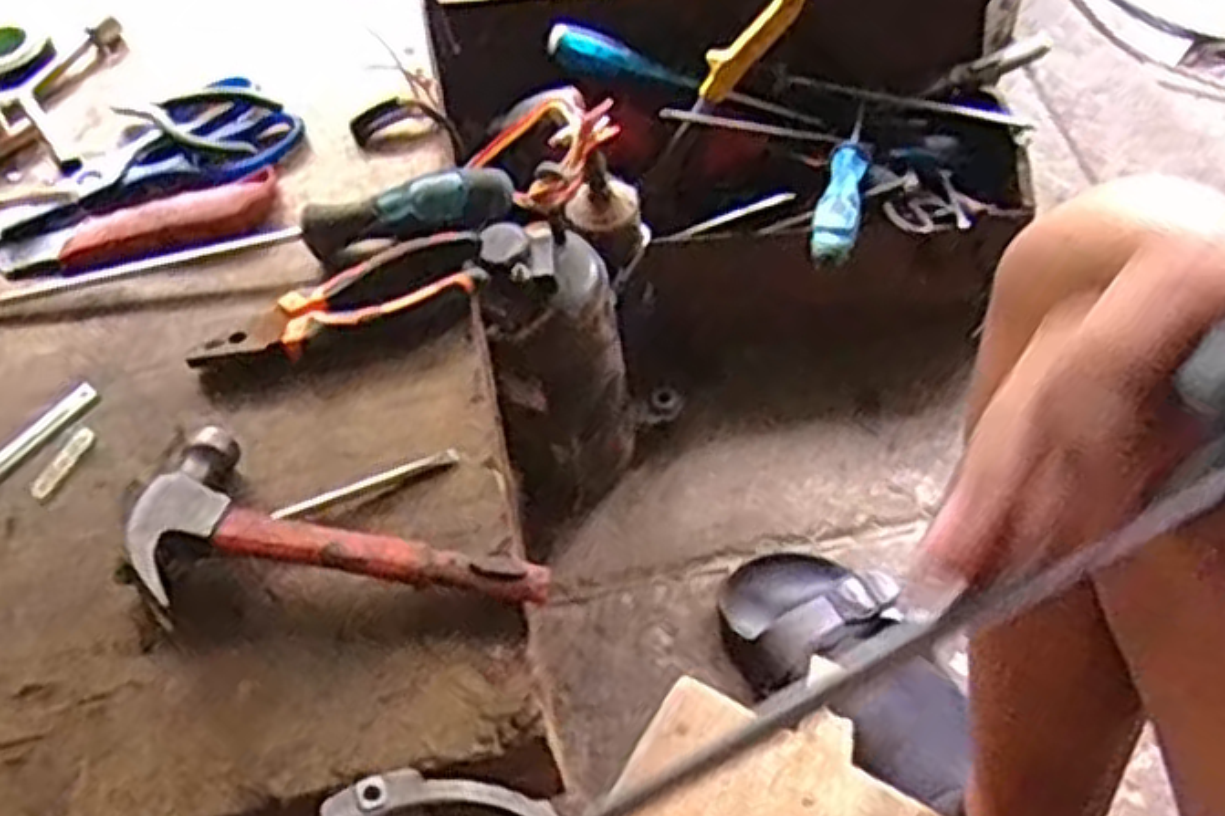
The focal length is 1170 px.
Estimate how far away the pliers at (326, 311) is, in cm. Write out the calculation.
Edges: (187, 355), (476, 253)
Physical span across the line of sight ≈ 15.8 cm
Span in pixels = √((476 − 187)² + (355 − 253)²) = 306 px
Depth = focal length × physical span ÷ span in pixels = 1170 × 15.8 ÷ 306 = 60.4 cm
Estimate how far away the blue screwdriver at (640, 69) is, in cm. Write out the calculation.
Edges: (546, 39), (791, 120)
Physical span across the line of sight ≈ 20.4 cm
Span in pixels = √((791 − 546)² + (120 − 39)²) = 258 px
Depth = focal length × physical span ÷ span in pixels = 1170 × 20.4 ÷ 258 = 92.5 cm
